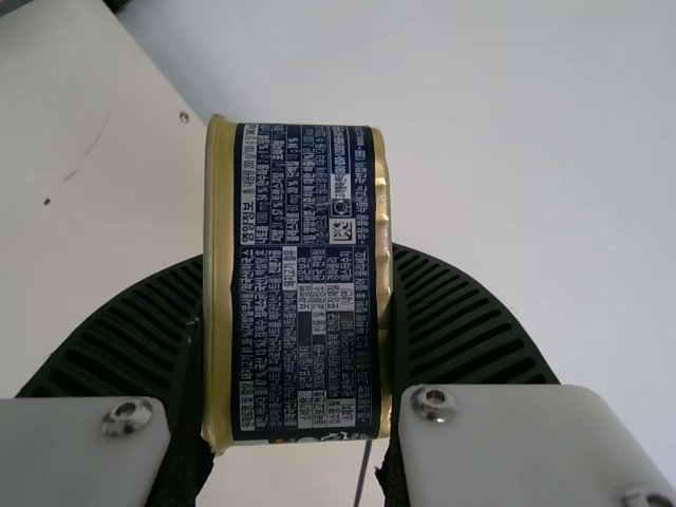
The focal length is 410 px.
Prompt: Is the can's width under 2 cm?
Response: No

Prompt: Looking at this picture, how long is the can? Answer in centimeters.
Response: About 7.9 cm

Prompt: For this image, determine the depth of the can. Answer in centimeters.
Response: About 10.3 cm

